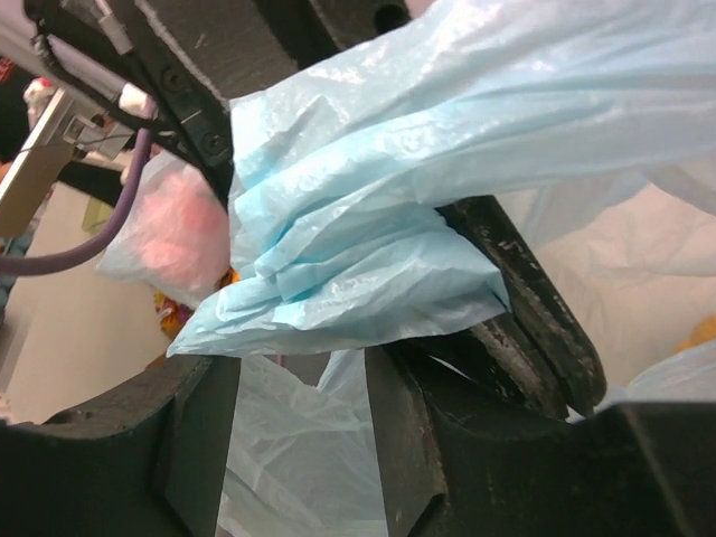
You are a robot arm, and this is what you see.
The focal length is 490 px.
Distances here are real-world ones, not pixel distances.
A straight line from point (208, 33) to point (169, 317) would be 2.64 m long.
Seen from the camera, point (690, 135) lies at a depth of 0.08 m.
The distance separating point (34, 304) and point (46, 332) is roughly 0.15 m.
The distance between the lens and point (169, 317) is 2.53 m.
